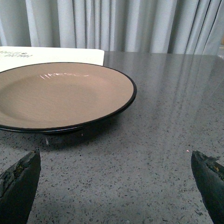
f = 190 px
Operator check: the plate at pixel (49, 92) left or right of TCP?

Left

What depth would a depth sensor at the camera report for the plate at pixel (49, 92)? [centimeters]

About 30.3 centimeters

